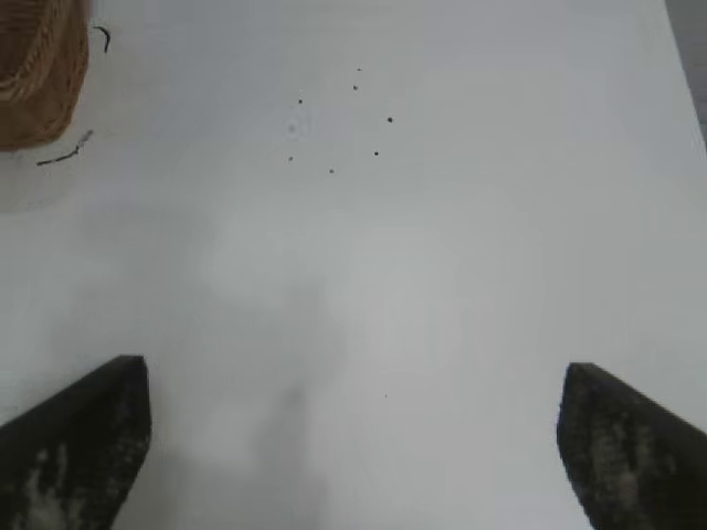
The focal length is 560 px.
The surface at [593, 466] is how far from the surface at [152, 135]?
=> ~16.4 in
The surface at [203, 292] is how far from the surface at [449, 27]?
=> ~12.2 in
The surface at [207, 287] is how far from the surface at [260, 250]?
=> ~1.7 in
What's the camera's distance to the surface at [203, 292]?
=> ~15.1 in
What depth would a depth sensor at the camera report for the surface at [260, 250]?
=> ~15.6 in
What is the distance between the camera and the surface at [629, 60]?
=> ~18.6 in
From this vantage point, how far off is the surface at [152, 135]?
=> ~17.6 in
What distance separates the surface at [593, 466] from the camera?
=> ~4.3 in
